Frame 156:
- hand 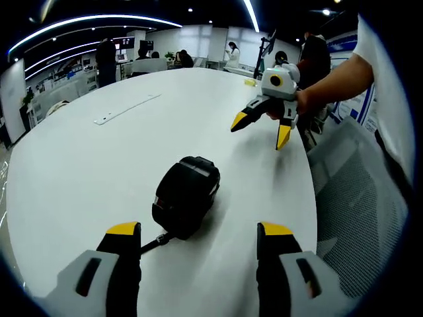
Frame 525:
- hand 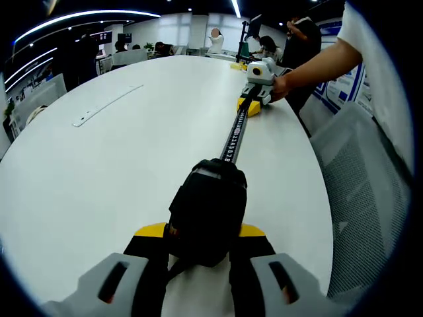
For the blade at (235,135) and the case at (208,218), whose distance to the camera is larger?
The blade.
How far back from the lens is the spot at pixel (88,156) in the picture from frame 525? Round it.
About 18 centimeters.
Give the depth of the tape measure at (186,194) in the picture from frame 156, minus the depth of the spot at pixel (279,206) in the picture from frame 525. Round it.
-5 centimeters.
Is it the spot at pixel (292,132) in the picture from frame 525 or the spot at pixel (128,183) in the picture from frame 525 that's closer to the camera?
The spot at pixel (128,183) in the picture from frame 525.
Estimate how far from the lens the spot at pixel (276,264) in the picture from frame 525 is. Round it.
About 5 centimeters.
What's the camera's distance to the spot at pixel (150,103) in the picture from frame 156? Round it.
About 45 centimeters.
